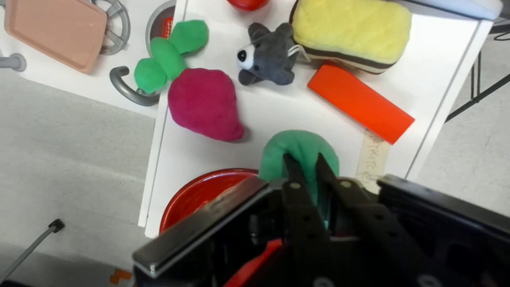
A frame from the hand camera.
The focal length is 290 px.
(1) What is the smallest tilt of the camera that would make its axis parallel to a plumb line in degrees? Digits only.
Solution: 18
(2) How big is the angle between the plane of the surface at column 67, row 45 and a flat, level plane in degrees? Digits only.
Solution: 1
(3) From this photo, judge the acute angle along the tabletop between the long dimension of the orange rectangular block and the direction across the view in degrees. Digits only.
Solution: 34
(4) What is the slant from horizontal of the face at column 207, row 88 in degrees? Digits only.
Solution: 22
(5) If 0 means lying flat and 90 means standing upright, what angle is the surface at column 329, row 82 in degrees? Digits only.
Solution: 1
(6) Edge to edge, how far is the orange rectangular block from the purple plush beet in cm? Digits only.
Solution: 6.2
